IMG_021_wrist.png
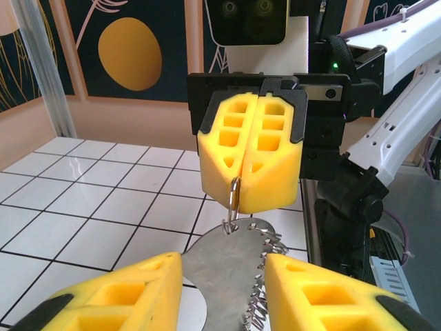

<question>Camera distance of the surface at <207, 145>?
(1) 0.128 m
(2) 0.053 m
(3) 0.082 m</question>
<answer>1</answer>
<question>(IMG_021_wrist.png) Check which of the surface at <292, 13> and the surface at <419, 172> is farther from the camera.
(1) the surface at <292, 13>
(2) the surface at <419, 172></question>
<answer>2</answer>
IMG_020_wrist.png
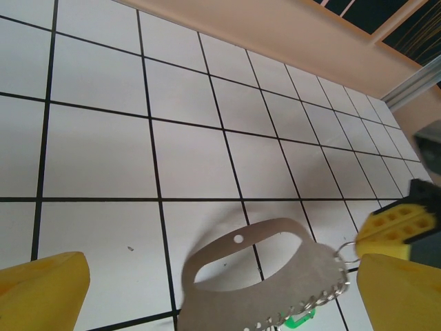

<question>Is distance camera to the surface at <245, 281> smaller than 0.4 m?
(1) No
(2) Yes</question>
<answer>2</answer>
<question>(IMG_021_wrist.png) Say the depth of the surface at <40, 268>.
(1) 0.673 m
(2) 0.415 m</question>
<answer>2</answer>
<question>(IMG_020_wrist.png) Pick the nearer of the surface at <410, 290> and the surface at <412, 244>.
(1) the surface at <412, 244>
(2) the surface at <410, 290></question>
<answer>2</answer>
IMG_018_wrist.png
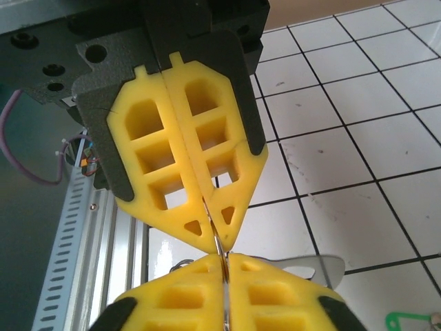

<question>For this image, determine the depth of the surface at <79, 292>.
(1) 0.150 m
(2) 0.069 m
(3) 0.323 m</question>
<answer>3</answer>
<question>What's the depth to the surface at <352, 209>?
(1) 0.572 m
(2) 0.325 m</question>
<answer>2</answer>
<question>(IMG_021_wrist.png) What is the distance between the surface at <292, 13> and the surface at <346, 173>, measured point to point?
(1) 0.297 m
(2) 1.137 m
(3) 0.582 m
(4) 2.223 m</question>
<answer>1</answer>
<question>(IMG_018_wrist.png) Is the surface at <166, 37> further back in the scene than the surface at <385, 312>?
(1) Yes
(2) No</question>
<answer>2</answer>
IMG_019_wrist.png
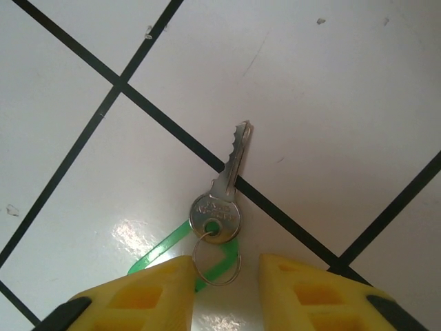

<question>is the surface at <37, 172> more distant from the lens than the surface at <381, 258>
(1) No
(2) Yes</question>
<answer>2</answer>
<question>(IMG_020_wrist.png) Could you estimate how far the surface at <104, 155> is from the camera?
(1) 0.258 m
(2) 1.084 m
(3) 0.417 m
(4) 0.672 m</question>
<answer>1</answer>
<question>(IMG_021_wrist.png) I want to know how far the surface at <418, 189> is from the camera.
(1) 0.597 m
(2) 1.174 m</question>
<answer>1</answer>
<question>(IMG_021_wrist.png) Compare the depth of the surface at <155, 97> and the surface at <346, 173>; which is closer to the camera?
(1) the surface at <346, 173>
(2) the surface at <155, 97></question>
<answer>1</answer>
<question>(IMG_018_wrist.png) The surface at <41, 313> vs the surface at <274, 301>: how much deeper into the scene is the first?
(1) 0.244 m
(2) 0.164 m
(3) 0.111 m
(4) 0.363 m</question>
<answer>1</answer>
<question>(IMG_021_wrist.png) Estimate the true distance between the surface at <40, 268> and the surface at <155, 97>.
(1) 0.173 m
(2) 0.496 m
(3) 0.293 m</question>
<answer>2</answer>
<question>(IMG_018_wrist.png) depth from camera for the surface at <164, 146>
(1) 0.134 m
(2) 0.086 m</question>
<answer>2</answer>
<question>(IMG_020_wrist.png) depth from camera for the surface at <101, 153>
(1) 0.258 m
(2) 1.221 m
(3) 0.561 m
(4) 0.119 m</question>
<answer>1</answer>
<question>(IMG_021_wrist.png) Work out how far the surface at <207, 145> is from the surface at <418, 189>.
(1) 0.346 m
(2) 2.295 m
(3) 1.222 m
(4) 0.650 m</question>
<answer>4</answer>
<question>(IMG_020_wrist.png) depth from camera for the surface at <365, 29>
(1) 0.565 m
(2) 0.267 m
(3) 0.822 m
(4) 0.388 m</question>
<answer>1</answer>
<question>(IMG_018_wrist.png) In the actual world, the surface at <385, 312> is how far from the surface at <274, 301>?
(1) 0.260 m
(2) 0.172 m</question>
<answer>1</answer>
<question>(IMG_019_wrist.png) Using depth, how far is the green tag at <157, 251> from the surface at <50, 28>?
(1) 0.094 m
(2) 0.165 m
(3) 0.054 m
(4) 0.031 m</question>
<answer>1</answer>
